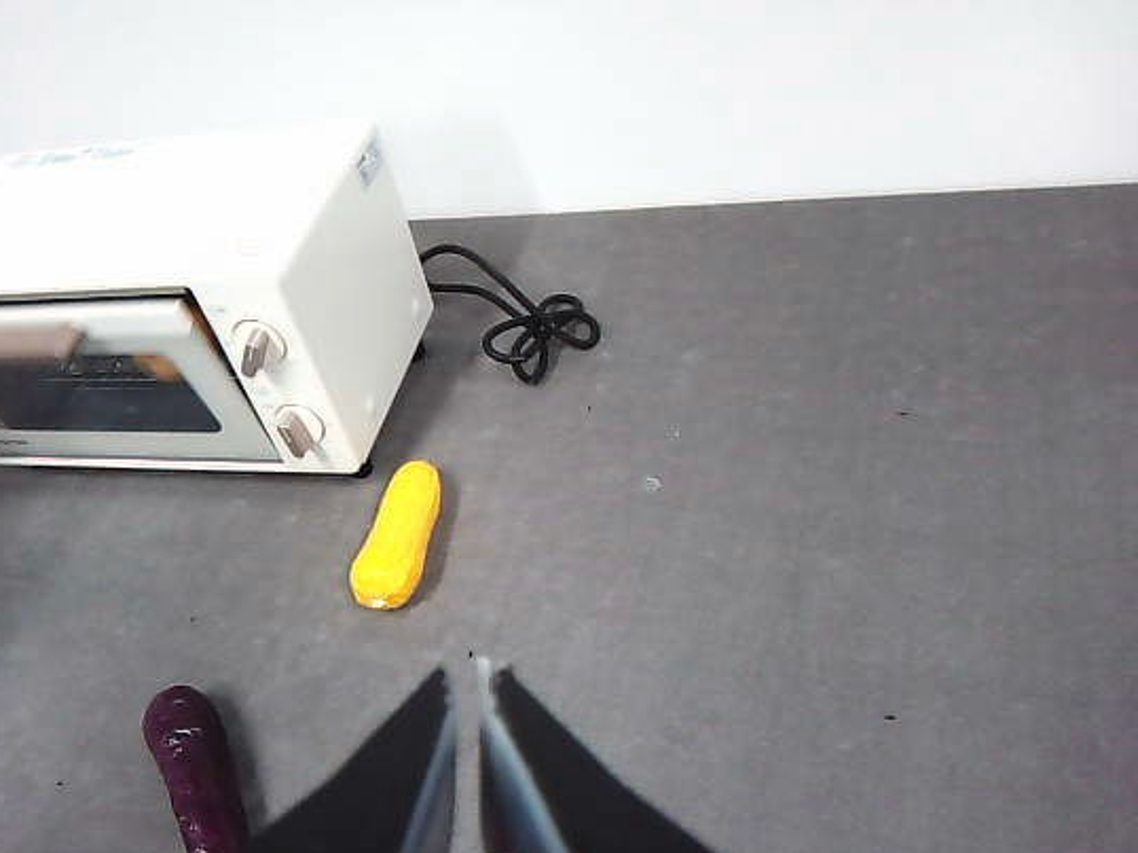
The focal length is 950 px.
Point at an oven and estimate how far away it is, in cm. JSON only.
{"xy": [168, 236], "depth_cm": 65.0}
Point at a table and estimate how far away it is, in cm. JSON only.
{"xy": [842, 468], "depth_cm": 64.9}
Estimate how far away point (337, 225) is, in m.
0.660
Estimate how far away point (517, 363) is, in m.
0.753
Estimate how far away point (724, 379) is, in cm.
73.5
